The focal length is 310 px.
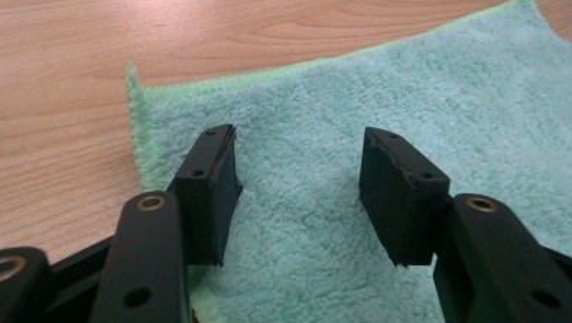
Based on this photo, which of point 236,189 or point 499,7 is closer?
point 236,189

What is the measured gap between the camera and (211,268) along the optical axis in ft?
0.278

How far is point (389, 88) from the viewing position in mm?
134

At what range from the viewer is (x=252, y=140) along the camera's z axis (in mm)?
105

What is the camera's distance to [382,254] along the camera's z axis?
0.094 m

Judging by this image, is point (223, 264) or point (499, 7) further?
point (499, 7)

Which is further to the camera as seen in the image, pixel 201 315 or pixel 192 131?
pixel 192 131

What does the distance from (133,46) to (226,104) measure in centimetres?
5.5

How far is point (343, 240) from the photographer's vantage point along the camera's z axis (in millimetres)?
94

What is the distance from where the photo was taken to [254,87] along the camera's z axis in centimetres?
11.6

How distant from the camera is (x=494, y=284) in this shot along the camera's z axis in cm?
5.3

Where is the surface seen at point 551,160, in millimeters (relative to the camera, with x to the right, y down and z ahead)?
(107, 0, 128)

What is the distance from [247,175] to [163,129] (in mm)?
32

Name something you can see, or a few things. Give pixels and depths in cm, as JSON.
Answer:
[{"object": "towel", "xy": [376, 85], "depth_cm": 13.3}]

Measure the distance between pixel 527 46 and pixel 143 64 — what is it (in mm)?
200

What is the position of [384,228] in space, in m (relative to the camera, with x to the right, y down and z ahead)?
(0.027, 0.018, 0.086)

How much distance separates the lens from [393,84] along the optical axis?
0.137 m

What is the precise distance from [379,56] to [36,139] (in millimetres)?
141
